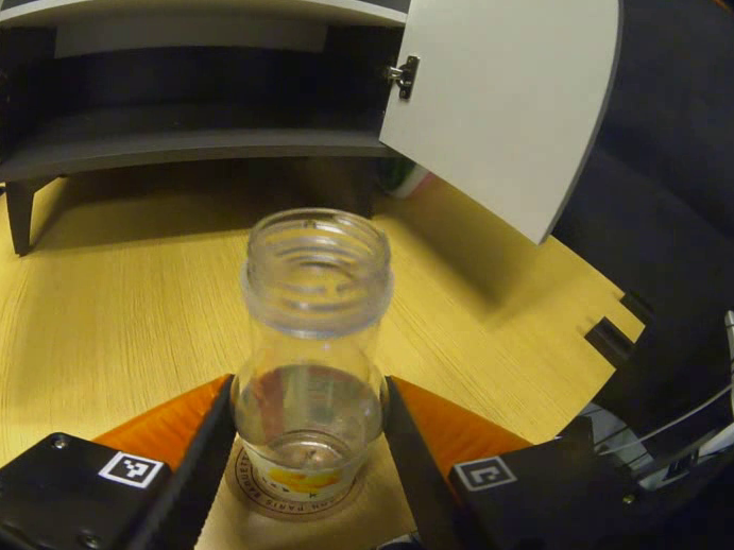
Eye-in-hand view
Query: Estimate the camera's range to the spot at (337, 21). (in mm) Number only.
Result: 340
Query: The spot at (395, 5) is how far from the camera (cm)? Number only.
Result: 31.2
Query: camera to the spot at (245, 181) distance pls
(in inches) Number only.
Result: 17.1
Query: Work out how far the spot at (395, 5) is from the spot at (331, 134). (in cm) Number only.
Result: 24.1
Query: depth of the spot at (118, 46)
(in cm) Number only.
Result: 27.5
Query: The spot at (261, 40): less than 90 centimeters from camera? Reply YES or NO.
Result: YES
